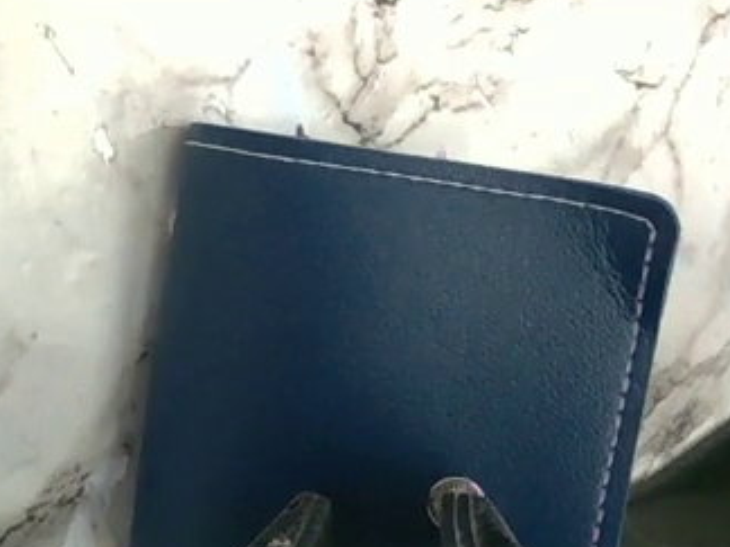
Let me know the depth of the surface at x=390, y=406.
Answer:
~14.7 cm
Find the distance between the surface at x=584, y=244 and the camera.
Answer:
~14.1 cm
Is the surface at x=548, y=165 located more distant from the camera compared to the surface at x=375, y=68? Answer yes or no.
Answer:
Yes
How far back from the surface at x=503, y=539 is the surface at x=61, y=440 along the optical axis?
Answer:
~3.3 cm
